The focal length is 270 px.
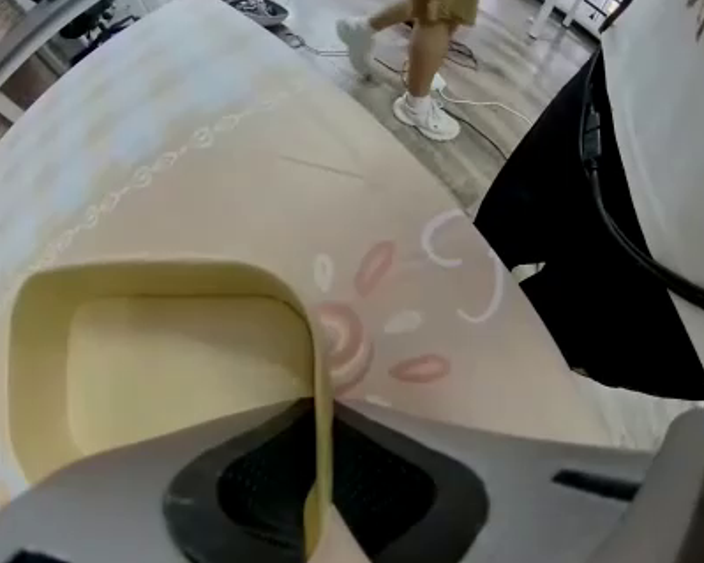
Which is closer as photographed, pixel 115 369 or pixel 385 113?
pixel 115 369

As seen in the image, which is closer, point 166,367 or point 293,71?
point 166,367

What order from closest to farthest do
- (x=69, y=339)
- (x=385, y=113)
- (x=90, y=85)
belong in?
(x=69, y=339) < (x=90, y=85) < (x=385, y=113)

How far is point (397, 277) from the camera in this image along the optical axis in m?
0.136

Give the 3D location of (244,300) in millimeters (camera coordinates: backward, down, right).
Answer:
(-130, 10, -55)

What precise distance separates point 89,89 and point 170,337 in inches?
12.08

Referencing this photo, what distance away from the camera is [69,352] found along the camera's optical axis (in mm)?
112

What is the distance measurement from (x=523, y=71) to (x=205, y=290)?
1.918 meters

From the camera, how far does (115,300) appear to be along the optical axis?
121 mm

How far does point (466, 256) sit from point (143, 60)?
344mm

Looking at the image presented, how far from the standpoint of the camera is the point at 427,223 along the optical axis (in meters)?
0.143

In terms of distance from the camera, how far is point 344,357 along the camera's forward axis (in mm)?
127

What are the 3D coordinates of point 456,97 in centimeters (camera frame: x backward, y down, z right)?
(-108.3, -84.6, 51.3)

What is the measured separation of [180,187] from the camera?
142 mm

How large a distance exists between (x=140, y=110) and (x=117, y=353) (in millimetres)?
198

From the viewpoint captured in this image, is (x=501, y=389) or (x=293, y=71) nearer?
(x=501, y=389)

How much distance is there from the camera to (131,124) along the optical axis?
15.3 centimetres

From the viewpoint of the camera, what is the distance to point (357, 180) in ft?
0.481

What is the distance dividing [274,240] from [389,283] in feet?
0.211

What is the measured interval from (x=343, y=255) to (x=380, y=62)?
57.68 inches

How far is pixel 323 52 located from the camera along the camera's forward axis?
3.678 feet

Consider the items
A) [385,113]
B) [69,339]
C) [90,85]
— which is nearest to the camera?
[69,339]

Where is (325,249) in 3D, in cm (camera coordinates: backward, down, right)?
(-13.7, -1.7, -1.4)
